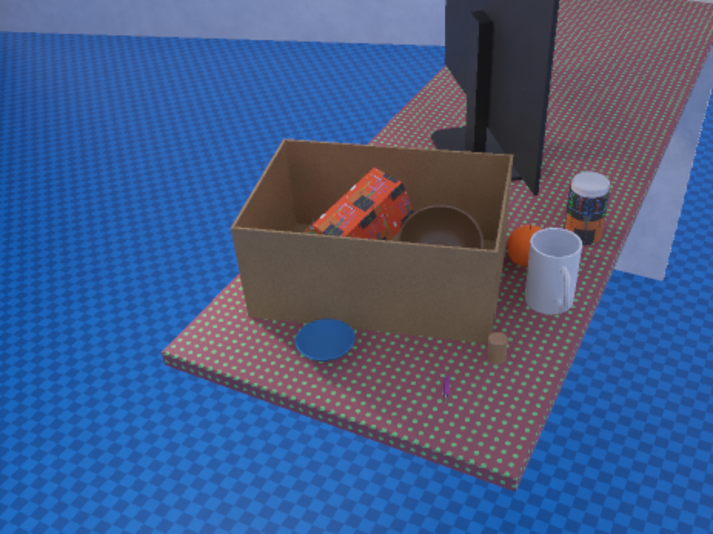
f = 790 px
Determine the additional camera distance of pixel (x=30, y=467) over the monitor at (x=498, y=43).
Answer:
0.84 m
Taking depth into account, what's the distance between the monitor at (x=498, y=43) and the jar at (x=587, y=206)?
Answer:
0.34 m
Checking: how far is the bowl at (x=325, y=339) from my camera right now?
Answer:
1.19 m
